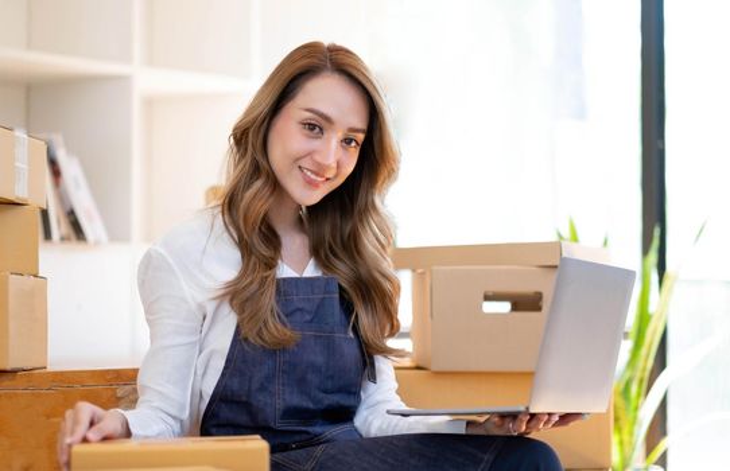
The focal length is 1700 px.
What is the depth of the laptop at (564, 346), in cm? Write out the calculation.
Edge pixels: (389, 410), (608, 406)
Real size ≈ 32.2 cm
Apparent size = √((608 - 389)² + (410 - 406)²) = 219 px
Distance = focal length · real size / apparent size = 1700 · 32.2 / 219 = 250.0 cm
